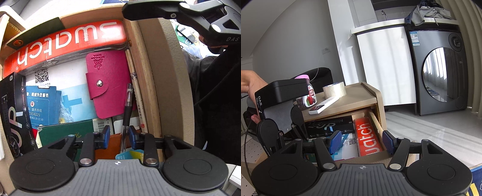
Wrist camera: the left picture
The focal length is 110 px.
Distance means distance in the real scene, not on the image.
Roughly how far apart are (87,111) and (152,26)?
15.1cm

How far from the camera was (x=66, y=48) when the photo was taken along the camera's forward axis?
147 mm

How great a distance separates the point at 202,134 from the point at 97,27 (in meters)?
0.475

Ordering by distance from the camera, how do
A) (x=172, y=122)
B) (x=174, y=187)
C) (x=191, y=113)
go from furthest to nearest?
(x=172, y=122)
(x=191, y=113)
(x=174, y=187)

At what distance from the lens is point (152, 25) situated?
0.329ft

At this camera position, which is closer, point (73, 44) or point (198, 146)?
point (73, 44)

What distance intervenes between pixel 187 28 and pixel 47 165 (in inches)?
37.67

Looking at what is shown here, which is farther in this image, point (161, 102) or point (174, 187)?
point (161, 102)

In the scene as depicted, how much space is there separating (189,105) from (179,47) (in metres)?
0.057

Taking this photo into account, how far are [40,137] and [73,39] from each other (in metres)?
0.163

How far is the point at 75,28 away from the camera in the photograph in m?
0.147

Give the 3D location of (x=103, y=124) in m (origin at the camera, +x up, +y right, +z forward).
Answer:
(-0.036, -0.023, 0.168)

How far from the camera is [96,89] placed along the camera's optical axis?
158 millimetres

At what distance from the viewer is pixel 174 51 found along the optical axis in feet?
0.284

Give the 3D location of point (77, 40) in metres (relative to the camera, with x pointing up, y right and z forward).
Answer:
(0.094, -0.065, 0.149)

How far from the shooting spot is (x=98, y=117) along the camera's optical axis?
6.38 inches

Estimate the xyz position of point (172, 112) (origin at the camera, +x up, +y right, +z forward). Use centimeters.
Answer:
(-1.1, 5.5, 10.7)

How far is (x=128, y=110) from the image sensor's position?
16.4cm

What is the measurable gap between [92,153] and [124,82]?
0.406ft

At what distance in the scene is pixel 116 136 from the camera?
16.7cm

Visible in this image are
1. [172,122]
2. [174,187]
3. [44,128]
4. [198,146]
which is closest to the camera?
[174,187]

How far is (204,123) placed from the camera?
323mm

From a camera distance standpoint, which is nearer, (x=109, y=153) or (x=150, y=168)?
(x=150, y=168)
